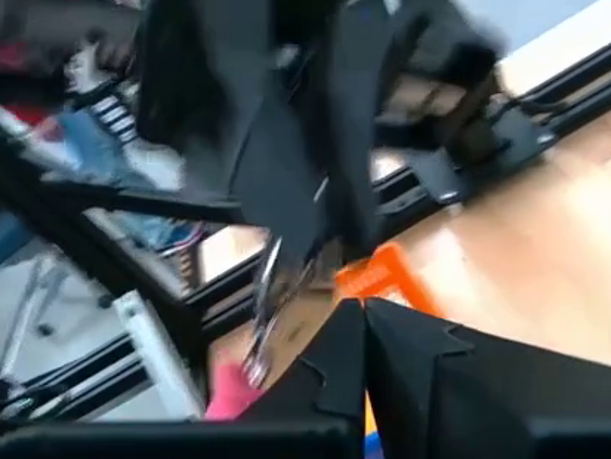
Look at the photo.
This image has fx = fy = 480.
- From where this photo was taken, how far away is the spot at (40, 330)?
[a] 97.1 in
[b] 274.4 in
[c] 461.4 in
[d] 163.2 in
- a
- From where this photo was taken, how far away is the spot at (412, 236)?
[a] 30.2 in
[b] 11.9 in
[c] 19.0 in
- c
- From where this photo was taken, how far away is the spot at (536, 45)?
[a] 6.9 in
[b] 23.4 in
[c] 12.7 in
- b
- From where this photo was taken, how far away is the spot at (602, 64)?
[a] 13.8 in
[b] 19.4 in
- b
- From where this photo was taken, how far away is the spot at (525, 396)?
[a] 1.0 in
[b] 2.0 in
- b
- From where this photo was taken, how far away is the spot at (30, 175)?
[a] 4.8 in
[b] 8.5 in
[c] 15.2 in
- c
